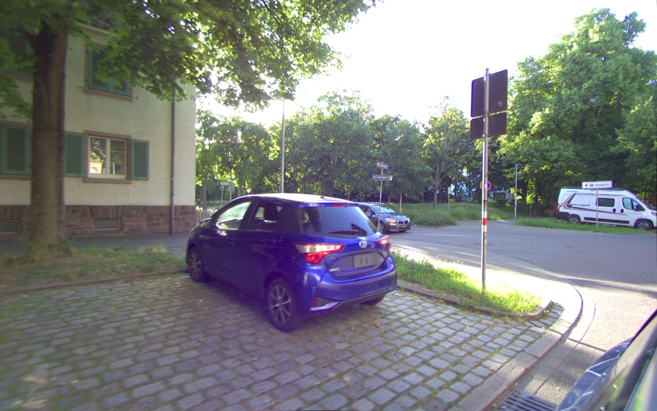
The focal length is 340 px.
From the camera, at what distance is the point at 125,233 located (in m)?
11.6

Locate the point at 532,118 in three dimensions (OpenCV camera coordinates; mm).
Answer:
(18227, -6991, 29626)

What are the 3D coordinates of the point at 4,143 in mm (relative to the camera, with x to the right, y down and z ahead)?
(-8993, -1569, 9552)

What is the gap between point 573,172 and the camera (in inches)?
1091

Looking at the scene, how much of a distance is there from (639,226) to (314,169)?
2336cm

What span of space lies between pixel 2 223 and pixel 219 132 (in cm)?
1740

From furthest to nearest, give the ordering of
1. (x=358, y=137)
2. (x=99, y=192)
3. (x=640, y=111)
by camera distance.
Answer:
(x=358, y=137) → (x=640, y=111) → (x=99, y=192)

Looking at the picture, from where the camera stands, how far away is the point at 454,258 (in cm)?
893

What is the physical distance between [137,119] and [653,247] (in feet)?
60.0

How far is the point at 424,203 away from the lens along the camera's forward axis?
134ft

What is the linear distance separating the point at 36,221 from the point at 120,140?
600 centimetres

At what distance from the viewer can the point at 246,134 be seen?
24740mm

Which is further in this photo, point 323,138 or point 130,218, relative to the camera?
point 323,138

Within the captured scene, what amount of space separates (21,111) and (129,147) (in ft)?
13.3

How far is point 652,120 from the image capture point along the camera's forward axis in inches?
856

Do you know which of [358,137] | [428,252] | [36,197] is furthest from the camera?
[358,137]

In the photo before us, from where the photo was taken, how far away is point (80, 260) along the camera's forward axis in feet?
21.2

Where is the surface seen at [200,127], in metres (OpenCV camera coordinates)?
(-9.82, -5.63, 26.90)

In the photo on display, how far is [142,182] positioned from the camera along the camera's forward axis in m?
11.9

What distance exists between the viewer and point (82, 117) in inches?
425

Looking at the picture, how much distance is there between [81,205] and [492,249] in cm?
1342

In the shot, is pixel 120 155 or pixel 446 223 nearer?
pixel 120 155

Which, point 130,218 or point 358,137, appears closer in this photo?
point 130,218
